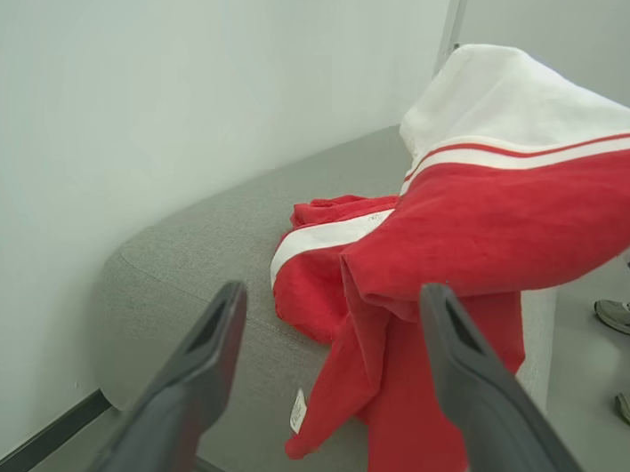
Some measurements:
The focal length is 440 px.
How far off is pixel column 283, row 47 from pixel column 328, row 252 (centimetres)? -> 53.7 centimetres
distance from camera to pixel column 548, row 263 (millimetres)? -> Around 179 millimetres.
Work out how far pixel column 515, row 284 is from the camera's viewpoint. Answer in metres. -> I'd estimate 0.187 metres.
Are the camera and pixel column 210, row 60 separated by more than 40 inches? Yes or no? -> no
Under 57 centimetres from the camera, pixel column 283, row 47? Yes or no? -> no
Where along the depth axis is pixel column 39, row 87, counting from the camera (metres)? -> About 0.467 metres.
